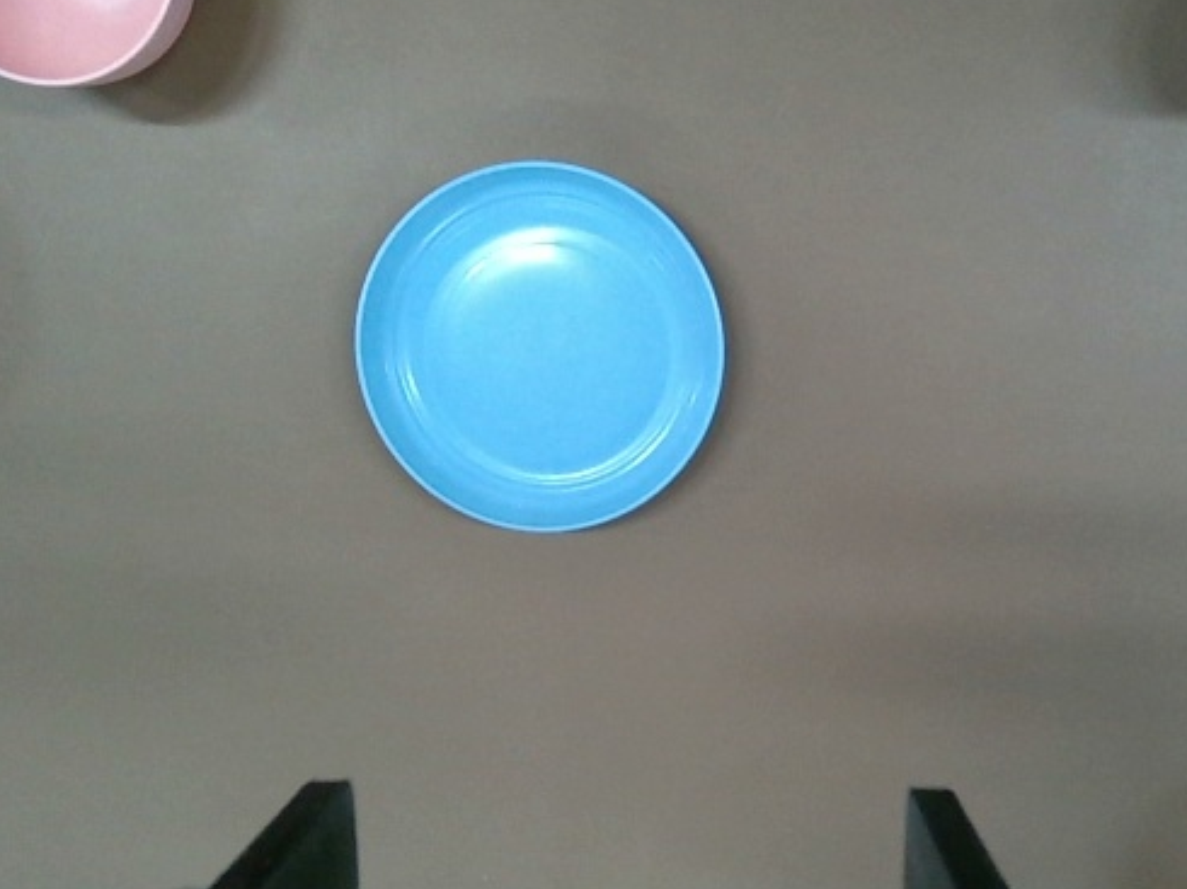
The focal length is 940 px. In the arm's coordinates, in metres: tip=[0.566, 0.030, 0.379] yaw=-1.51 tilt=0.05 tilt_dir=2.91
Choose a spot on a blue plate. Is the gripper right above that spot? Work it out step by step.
Blue plate: pixel (538, 342)
Going straight down, the gripper lands at: (684, 469)
Gap right in the picture ≈ -0.081 m
Gap up in the picture ≈ 0.070 m
Picture right, in the arm's axes = (cos(yaw), sin(yaw)) = (cos(-1.51), sin(-1.51)) = (0.061, -0.998)
Picture up, in the arm's axes = (-sin(yaw), cos(yaw)) = (0.998, 0.061)
Move = gap right × picture right + gap up × picture up = -0.081 × (0.061, -0.998) + 0.070 × (0.998, 0.061) = (0.065, 0.085) m
New position = tip + move = (0.566, 0.030) + (0.065, 0.085) = (0.631, 0.115) m
Distance to move = √(0.065² + 0.085²) = 0.107 m
Lined up (within 0.02 m)? 0.107 ≥ 0.02, so no
